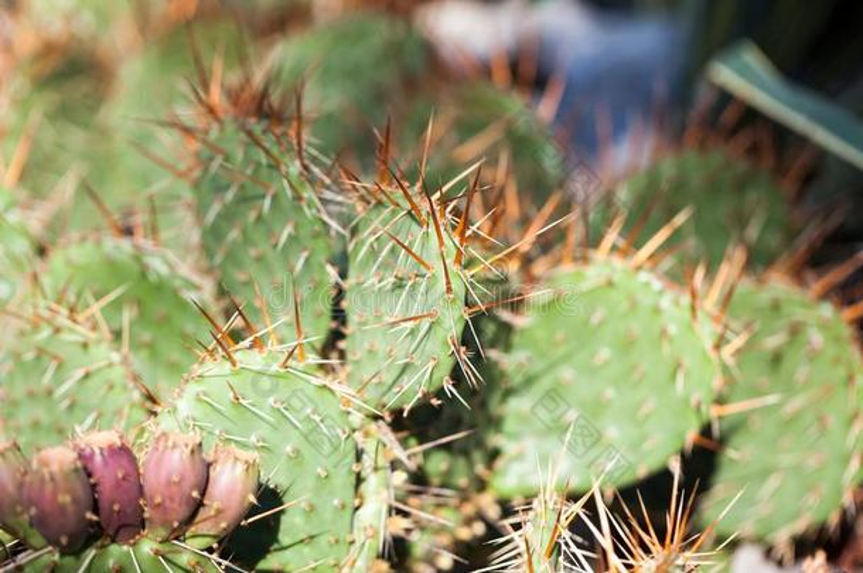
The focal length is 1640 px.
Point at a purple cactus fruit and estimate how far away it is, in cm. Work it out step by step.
Location: (113, 483)
Opposite edges: (98, 432), (130, 541)
Span in the image = √((130 − 98)² + (541 − 432)²) = 114 px
Physical span ≈ 3.9 cm
Distance = focal length × physical span ÷ span in the image = 1640 × 3.9 ÷ 114 = 56.1 cm
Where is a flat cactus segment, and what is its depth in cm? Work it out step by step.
Location: (601, 381)
Opposite edges: (505, 494), (675, 290)
Span in the image = √((675 − 505)² + (494 − 290)²) = 266 px
Physical span ≈ 11.4 cm
Distance = focal length × physical span ÷ span in the image = 1640 × 11.4 ÷ 266 = 70.3 cm
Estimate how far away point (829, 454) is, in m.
0.76
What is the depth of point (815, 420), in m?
0.76
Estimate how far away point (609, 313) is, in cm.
71.3
